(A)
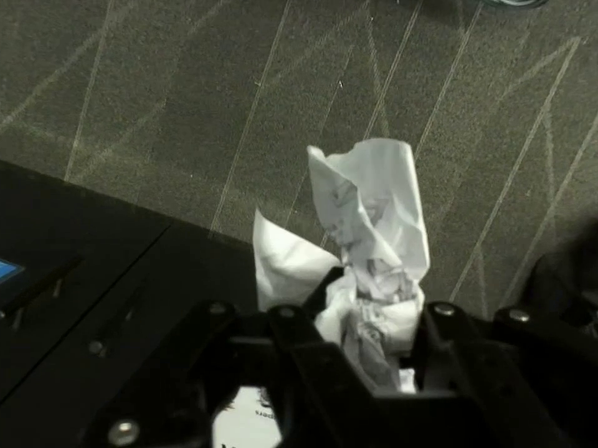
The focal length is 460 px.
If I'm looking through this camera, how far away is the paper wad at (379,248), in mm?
142 mm

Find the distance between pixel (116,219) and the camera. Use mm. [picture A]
751 mm

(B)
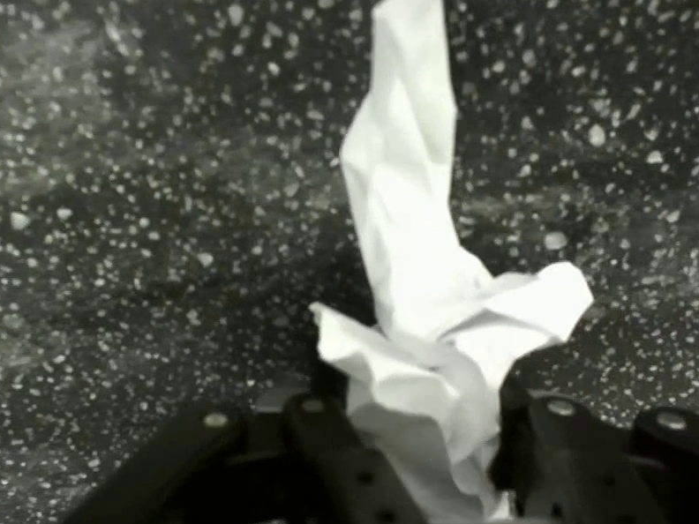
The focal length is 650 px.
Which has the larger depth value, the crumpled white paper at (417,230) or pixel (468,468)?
The crumpled white paper at (417,230)

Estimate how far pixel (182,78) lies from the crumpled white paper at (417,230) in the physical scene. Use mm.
57 mm

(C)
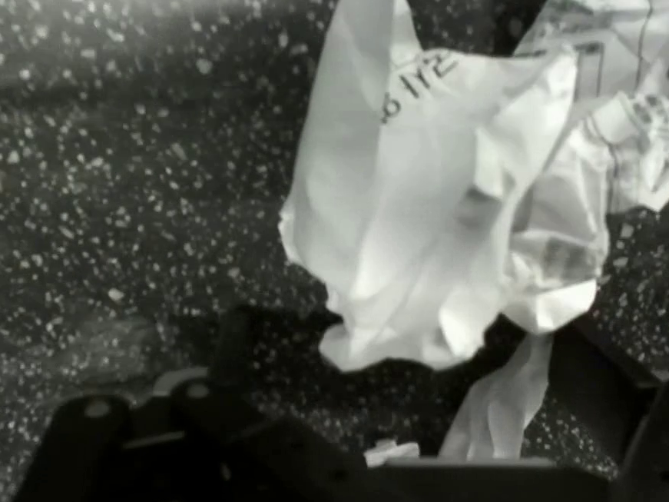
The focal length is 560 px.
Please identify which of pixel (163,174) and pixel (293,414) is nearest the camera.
Pixel (163,174)

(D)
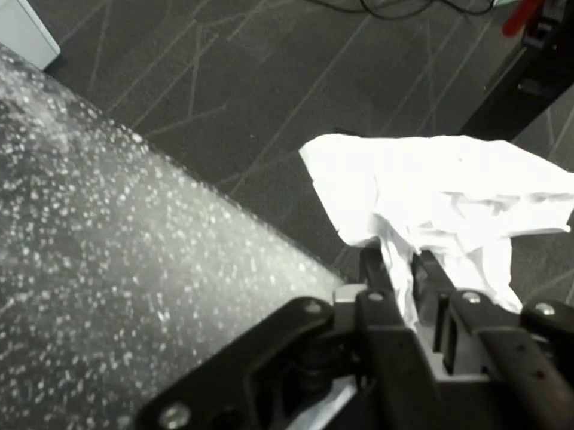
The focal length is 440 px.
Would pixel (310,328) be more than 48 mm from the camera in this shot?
Yes

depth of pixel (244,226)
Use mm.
189 mm

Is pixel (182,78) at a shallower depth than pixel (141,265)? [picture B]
Yes

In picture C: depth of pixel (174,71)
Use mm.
135 mm

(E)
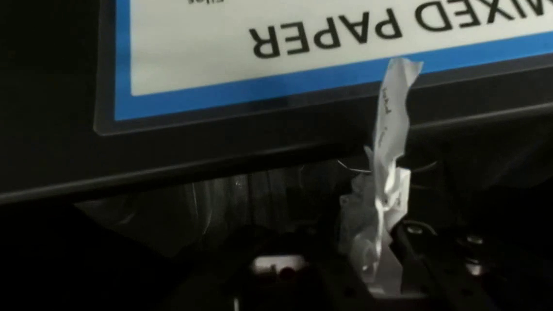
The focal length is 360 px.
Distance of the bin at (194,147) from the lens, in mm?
142 mm

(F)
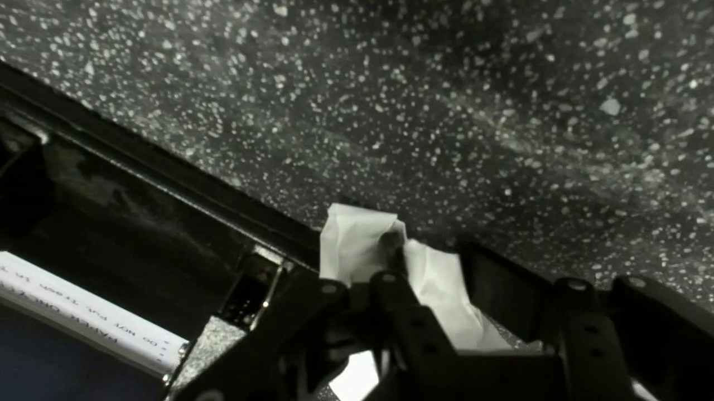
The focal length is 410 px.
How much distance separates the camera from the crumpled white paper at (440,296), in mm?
152 mm

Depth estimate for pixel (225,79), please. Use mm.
140 mm

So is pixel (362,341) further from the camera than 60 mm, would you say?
Yes

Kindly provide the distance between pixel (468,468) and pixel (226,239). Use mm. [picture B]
72 mm

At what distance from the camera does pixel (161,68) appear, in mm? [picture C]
134 mm

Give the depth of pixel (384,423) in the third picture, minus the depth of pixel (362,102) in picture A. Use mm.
-719 mm

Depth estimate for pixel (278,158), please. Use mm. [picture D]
1150 mm

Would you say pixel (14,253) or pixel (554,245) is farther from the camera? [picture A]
Pixel (554,245)

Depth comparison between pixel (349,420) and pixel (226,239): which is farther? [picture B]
Pixel (226,239)

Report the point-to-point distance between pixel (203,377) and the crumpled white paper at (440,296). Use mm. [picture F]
91 mm

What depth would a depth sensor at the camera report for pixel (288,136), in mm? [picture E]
142 mm

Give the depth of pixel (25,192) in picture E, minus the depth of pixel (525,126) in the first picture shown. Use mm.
-786 mm

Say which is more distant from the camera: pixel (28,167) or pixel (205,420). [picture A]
Pixel (28,167)

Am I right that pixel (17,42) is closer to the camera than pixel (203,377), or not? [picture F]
No

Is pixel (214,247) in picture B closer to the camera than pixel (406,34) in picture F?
No

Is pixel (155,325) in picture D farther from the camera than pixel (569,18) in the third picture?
Yes

